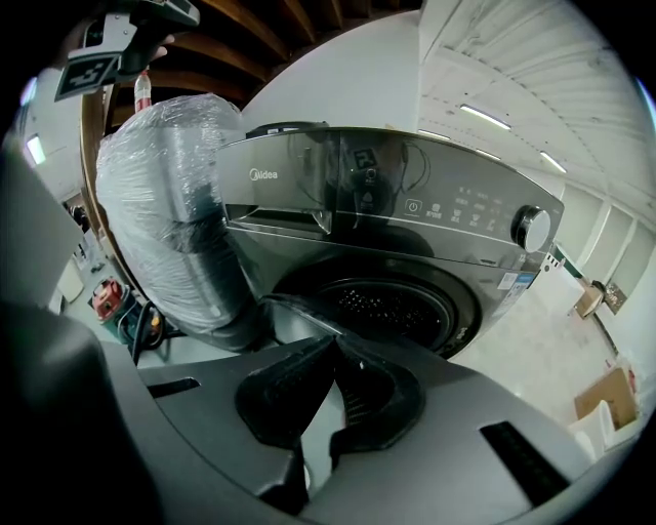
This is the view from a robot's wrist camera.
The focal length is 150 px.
Query: Is the distance from the camera to the spot at (345, 121) greater than the distance to the dark grey washing machine at (410, 210)? (Y/N)
Result: Y.
Query: Less than 10cm from the camera: is that where the spot at (274, 182) is? (Y/N)
Result: N.
Query: Which of the spot at (441, 193) or the spot at (245, 240) is the shorter distance from the camera? Reply in plain English.
Result: That would be the spot at (441, 193).
Query: How far is the spot at (450, 197) from me, looking through this camera (cm)? Reply in plain English.
Result: 13.4cm.
Query: Camera-to-spot at (376, 183) range (cm)? Reply in plain English.
Result: About 14.7cm.
Query: If I drew a straight line from the spot at (274, 182) to the dark grey washing machine at (410, 210), how long would it be (cm)? Reply in plain English.
Result: The distance is about 16.4cm.
Query: Guess how far the spot at (216, 264) is from the lens. In cm, please. Reply in plain English.
Result: The spot at (216, 264) sits about 46.5cm away.
